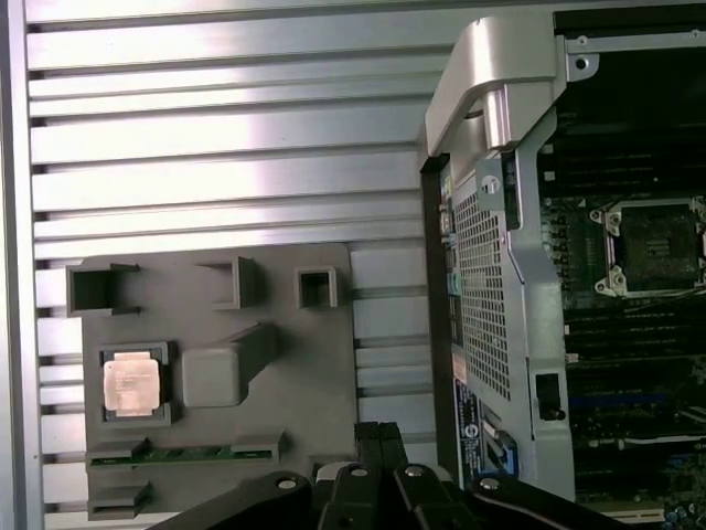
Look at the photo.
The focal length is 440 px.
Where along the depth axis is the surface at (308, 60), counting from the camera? 364 millimetres.
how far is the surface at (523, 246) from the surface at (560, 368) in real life 56 millimetres.
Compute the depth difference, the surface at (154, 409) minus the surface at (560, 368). 150 millimetres.
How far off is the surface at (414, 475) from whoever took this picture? 115 millimetres.
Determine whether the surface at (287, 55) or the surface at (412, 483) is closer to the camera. The surface at (412, 483).
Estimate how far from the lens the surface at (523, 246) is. 202 millimetres.
